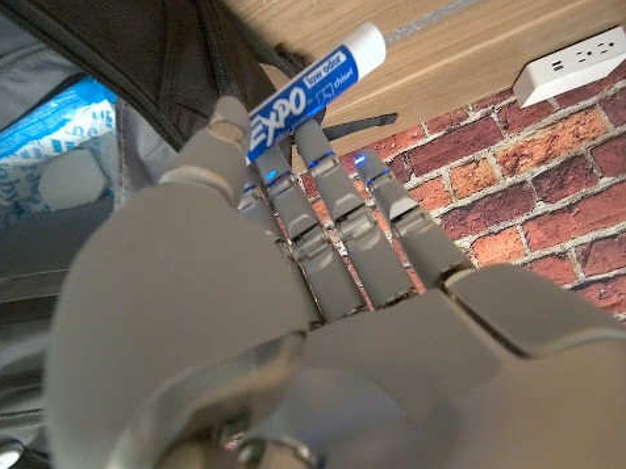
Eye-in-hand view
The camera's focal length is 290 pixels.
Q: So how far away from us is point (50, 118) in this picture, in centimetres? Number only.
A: 25.9
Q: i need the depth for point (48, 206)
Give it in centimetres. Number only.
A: 32.0
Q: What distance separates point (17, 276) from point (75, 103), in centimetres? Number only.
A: 15.8
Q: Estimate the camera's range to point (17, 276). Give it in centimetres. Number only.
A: 27.4
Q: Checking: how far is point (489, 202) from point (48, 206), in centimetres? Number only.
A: 68.8
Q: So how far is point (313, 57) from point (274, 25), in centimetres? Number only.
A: 6.9
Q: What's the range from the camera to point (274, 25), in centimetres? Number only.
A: 31.6
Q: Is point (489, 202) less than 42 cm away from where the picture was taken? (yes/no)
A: No.
